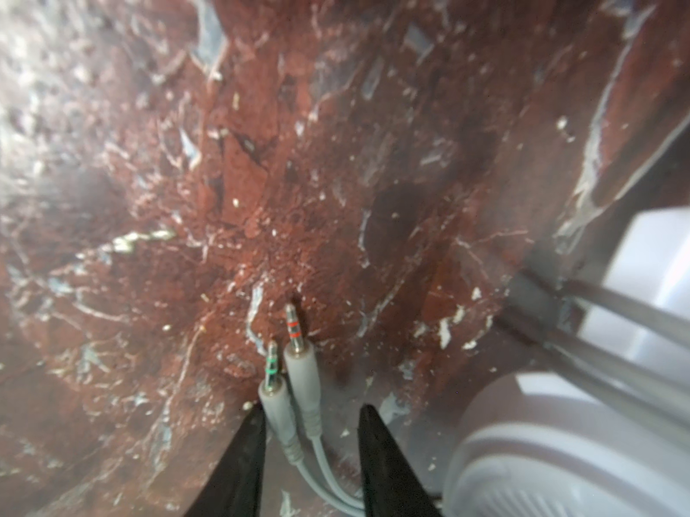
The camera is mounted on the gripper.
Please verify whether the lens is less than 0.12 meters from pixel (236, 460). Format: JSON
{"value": true}
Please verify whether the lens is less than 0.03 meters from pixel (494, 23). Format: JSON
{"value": false}
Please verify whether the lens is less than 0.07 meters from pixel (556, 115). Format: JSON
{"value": false}
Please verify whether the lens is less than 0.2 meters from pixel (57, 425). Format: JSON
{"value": true}
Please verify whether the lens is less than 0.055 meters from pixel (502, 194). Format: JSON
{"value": false}
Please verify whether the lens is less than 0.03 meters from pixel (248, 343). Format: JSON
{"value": false}
